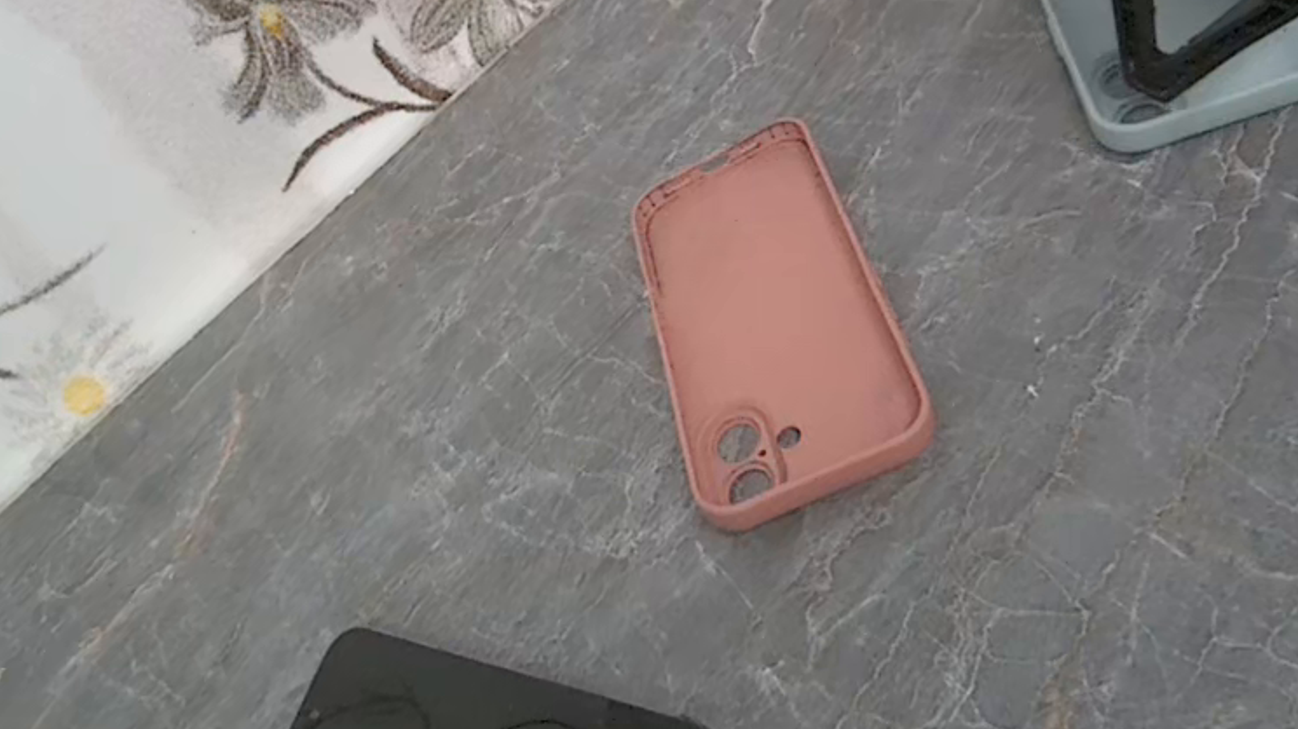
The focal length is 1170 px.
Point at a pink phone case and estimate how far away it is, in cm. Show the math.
Location: (803, 405)
Edge pixels: (665, 368), (874, 278)
Apparent size = sqrt((874 - 665)^2 + (368 - 278)^2) = 228 px
Physical size: about 7.5 cm
Distance = focal length * physical size / apparent size = 1170 * 7.5 / 228 = 38.5 cm
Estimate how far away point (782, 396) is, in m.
0.367
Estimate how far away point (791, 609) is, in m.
0.326
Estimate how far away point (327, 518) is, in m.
0.437
